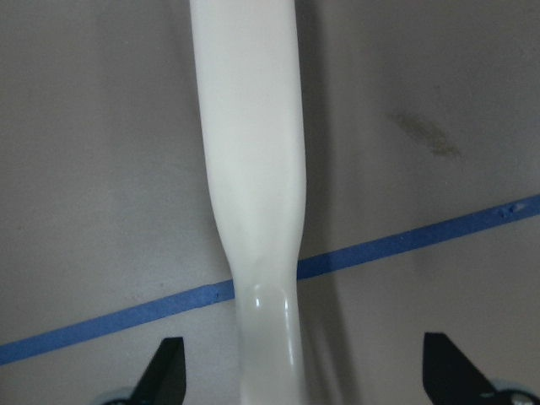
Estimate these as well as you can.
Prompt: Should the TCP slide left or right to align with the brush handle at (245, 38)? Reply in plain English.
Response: From the hand's current position, the brush handle at (245, 38) is to the left.

